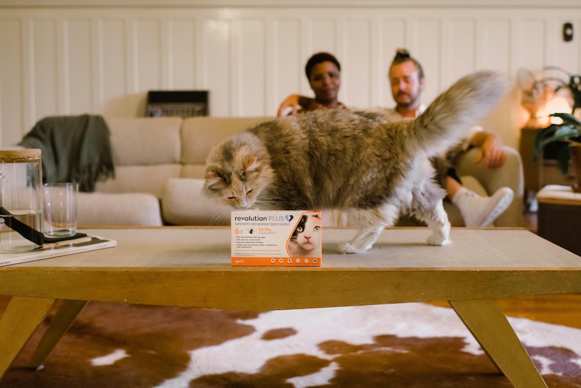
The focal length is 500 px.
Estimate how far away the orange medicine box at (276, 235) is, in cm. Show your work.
Endpoints: (231, 238), (321, 238)
Actual size ≈ 18.5 cm
Apparent size = 321 − 231 = 90 px
Distance from the camera = focal length × actual size ÷ apparent size = 500 × 18.5 ÷ 90 = 102.8 cm
